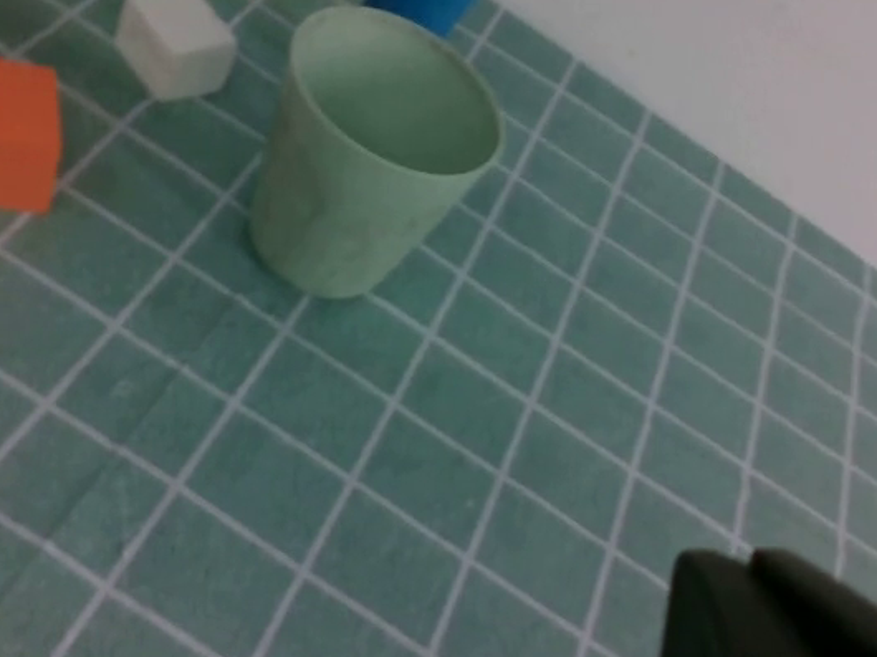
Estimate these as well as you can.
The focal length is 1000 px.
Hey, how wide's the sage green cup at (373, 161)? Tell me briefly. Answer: For the sage green cup at (373, 161), the width is 10.3 centimeters.
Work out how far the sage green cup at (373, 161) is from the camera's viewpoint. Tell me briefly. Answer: The sage green cup at (373, 161) has a depth from the camera of 31.9 centimeters.
